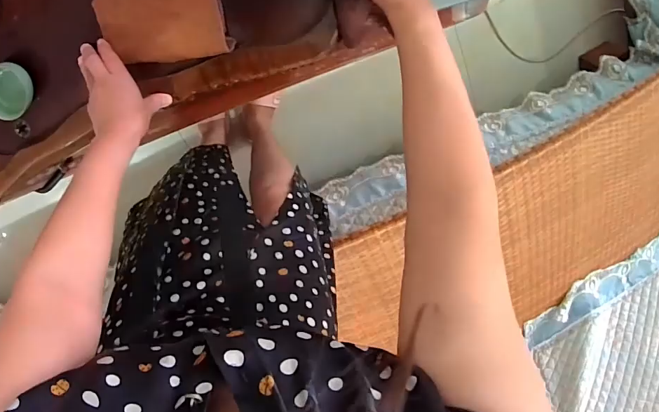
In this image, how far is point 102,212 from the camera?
0.364 meters

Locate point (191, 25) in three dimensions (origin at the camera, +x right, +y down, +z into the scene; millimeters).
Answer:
(-160, -211, 455)

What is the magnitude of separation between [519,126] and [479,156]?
73.3 centimetres

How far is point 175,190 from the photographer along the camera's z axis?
708 mm

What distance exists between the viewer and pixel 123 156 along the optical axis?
41.4cm

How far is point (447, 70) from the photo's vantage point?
36.8 centimetres

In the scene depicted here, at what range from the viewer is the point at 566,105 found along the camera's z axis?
3.120 ft

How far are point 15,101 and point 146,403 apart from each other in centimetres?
45.9

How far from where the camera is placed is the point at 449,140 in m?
0.343

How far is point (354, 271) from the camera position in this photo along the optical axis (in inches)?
34.41

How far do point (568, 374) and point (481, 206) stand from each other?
103.6cm

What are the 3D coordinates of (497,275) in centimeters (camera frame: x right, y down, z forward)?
(12.3, 5.3, 29.4)

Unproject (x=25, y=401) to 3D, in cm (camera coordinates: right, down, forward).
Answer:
(-16.0, 12.0, 17.9)

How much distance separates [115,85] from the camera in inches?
17.43

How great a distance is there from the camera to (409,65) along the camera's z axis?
0.384 metres
